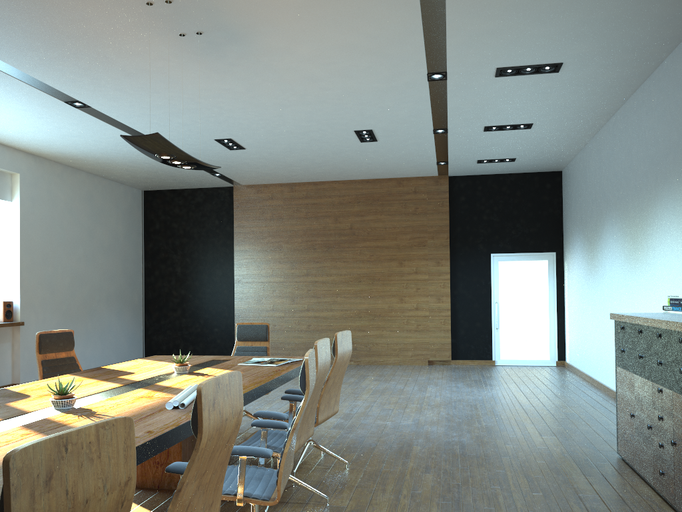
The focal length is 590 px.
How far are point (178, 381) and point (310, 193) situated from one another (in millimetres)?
8085

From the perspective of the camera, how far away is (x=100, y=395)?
12.5 ft

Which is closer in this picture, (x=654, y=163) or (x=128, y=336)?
(x=654, y=163)

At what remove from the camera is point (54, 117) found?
24.7 feet

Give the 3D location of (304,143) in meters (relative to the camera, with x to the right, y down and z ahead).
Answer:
(-0.55, -2.12, 8.97)

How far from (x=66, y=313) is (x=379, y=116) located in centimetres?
645

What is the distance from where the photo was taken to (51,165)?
390 inches

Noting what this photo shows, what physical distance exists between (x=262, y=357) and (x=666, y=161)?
4.47 meters

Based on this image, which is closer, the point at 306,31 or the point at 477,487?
the point at 477,487

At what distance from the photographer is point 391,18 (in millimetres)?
4907

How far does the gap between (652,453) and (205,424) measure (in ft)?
11.5

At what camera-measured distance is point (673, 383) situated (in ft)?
12.4

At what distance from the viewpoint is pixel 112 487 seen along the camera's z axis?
4.87ft

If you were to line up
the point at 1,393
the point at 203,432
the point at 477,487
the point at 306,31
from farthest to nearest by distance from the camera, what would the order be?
the point at 306,31 → the point at 477,487 → the point at 1,393 → the point at 203,432

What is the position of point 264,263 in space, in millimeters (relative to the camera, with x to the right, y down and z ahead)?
(-1590, -419, 12195)

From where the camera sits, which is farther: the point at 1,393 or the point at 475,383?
the point at 475,383

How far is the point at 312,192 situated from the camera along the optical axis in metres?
12.0

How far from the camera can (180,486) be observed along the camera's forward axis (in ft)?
6.78

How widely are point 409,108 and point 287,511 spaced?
516 cm

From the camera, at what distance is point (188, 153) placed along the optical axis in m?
9.48

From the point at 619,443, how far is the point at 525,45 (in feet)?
12.0

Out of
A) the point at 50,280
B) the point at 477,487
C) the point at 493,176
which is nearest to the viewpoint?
the point at 477,487

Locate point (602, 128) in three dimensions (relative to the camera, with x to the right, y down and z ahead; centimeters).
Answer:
(367, -217, 828)
